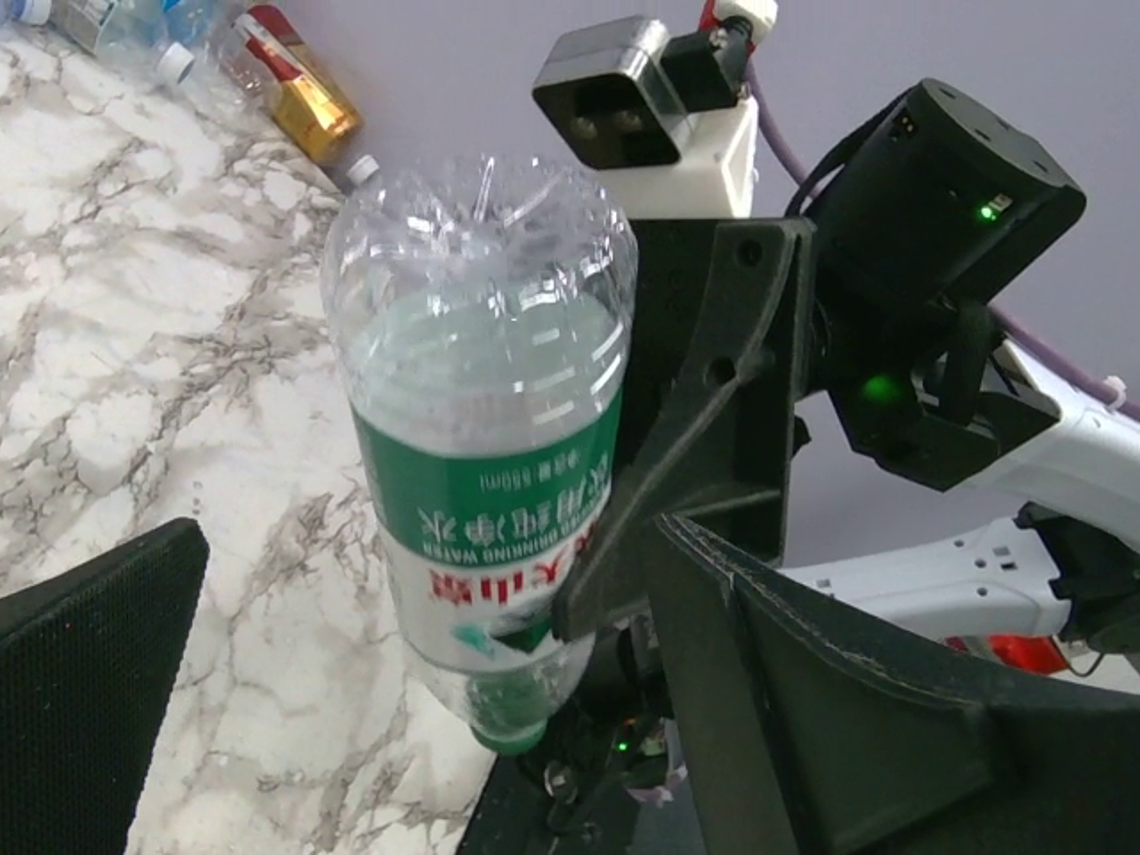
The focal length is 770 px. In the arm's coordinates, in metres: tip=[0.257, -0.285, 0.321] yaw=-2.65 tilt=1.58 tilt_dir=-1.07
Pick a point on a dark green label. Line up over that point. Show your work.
Dark green label: at (476, 512)
Going straight down, the gripper lands at: (12, 850)
Error right in the image ≈ 0.016 m
Error up in the image ≈ 0.013 m
Image right, in the arm's axes = (cos(yaw), sin(yaw)) = (cos(-2.65), sin(-2.65)) = (-0.882, -0.472)
Image up, in the arm's axes = (-sin(yaw), cos(yaw)) = (0.472, -0.882)
Move = error right · image right + error up · image up = 0.016 · (-0.882, -0.472) + 0.013 · (0.472, -0.882) = (-0.008, -0.019) m
New position = tip + move = (0.257, -0.285) + (-0.008, -0.019) = (0.249, -0.304) m
Length of the move = √((-0.008)² + (-0.019)²) = 0.021 m
Lined up to begin with (within 0.02 m)? 0.021 ≥ 0.02, so no
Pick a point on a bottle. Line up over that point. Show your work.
Bottle: at (481, 244)
Going straight down, the gripper lands at: (12, 850)
Error right in the image ≈ -0.015 m (as if seen from straight overhead; perspective puts the point's pixel right of the landing spot)
Error up in the image ≈ 0.038 m
Image right, in the arm's axes = (cos(yaw), sin(yaw)) = (cos(-2.65), sin(-2.65)) = (-0.882, -0.472)
Image up, in the arm's axes = (-sin(yaw), cos(yaw)) = (0.472, -0.882)
Move = error right · image right + error up · image up = -0.015 · (-0.882, -0.472) + 0.038 · (0.472, -0.882) = (0.031, -0.026) m
New position = tip + move = (0.257, -0.285) + (0.031, -0.026) = (0.288, -0.311) m
Length of the move = √(0.031² + (-0.026)²) = 0.040 m
Lined up to begin with (within 0.02 m)? 0.040 ≥ 0.02, so no
